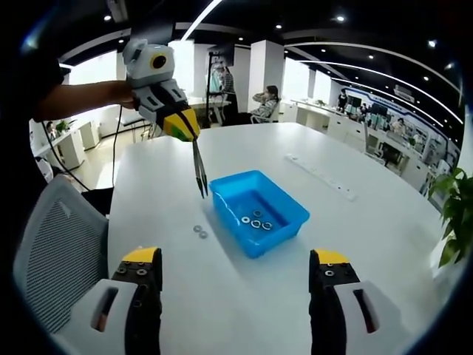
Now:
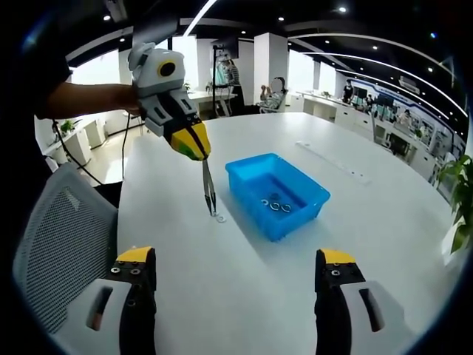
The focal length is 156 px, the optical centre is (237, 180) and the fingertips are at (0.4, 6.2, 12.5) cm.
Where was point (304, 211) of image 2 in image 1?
[284, 230]
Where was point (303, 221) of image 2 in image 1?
[283, 239]
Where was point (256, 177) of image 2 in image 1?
[240, 194]
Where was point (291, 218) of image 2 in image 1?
[271, 237]
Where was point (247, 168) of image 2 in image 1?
[231, 185]
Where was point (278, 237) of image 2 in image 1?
[257, 255]
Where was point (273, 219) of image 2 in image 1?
[252, 238]
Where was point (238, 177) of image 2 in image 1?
[221, 195]
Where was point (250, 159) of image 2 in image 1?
[235, 176]
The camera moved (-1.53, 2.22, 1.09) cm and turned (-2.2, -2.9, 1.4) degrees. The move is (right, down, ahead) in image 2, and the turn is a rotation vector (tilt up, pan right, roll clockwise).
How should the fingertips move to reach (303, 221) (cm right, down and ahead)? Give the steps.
Match in image 1: (283, 239)
Lens distortion: too large to triangulate
Depth ≈ 22.4 cm
Right of the camera ≈ 10.3 cm
Down from the camera ≈ 6.4 cm
From the fingertips = (right, down, depth) − fingertips = (10.3, 6.4, 22.4) − (0.4, 6.2, 12.5) = (9.9, 0.2, 9.9) cm
Between the fingers? no
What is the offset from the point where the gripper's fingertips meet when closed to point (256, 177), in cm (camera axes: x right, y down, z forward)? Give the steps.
Match in image 1: (240, 194)
Lens distortion: too large to triangulate
Depth ≈ 34.3 cm
Right of the camera = (x − centre x) × depth / focal length = (256 − 237) × 34.3 / 156 = 4.2 cm
Down from the camera = (y − centre y) × depth / focal length = (177 − 180) × 34.3 / 156 = -0.7 cm
From the fingertips = (right, down, depth) − fingertips = (4.2, -0.7, 34.3) − (0.4, 6.2, 12.5) = (3.8, -6.9, 21.8) cm
Between the fingers? no
